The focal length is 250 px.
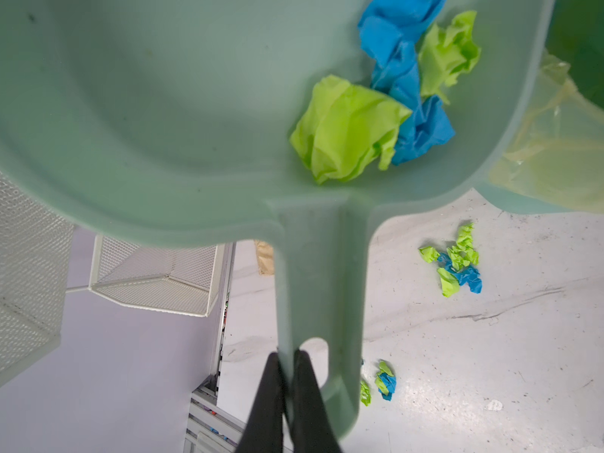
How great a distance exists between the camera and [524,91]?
8.3 centimetres

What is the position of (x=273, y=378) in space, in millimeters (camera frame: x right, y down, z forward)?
(-9, 42, 75)

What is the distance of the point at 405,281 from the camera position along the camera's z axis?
365 millimetres

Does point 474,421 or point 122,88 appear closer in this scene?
point 122,88

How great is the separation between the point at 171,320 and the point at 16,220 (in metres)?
0.357

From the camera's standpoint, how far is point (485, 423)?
1.063ft

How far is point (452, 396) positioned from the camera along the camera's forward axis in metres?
0.338

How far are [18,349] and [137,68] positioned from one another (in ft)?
0.598

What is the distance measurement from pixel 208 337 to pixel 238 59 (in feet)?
1.760

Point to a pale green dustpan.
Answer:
(130, 117)

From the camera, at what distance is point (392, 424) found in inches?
14.34

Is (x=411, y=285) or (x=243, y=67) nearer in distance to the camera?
(x=243, y=67)

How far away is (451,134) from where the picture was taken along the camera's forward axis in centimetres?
9.4

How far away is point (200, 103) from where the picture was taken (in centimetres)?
7.3

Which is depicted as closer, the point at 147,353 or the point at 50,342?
the point at 50,342

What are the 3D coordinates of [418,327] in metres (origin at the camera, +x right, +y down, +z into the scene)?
(0.158, 0.128, 0.356)

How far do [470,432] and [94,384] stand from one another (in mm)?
501

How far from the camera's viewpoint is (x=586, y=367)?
0.293 m
